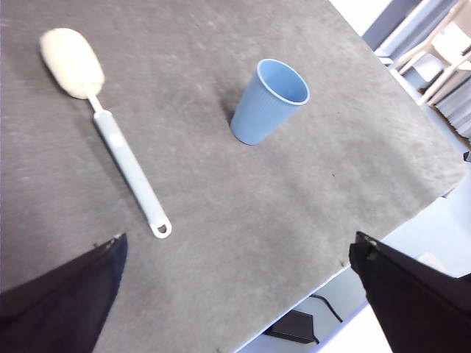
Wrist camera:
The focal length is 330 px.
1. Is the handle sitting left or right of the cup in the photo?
left
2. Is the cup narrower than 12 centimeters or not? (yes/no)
yes
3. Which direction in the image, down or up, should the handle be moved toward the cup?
up
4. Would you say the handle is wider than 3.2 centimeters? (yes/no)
no
